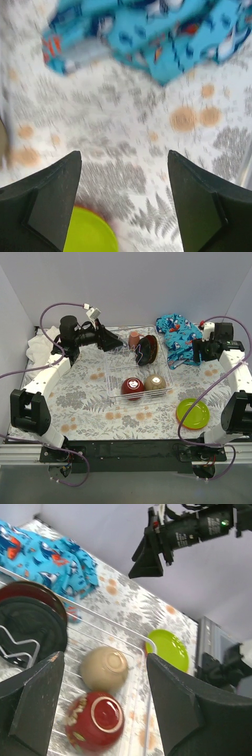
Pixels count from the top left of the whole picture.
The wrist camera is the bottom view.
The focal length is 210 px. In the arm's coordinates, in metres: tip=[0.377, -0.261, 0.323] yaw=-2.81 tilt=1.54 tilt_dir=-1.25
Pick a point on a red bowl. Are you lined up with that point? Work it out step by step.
Red bowl: at (95, 720)
Where the gripper would land if lowered vertically: (39, 735)
Gap right in the picture: about 0.074 m
Gap up in the picture: about 0.013 m
Picture right, in the arm's axes = (cos(yaw), sin(yaw)) = (cos(-2.81), sin(-2.81)) = (-0.946, -0.326)
Picture up, in the arm's axes = (-sin(yaw), cos(yaw)) = (0.326, -0.946)
Move = gap right * picture right + gap up * picture up = 0.074 * (-0.946, -0.326) + 0.013 * (0.326, -0.946) = (-0.066, -0.036) m
Goal = tip + move = (0.377, -0.261) + (-0.066, -0.036) = (0.311, -0.297) m
Length of the move = sqrt((-0.066)^2 + (-0.036)^2) = 0.075 m
Lined up (within 0.02 m)? 0.075 >= 0.02, so no
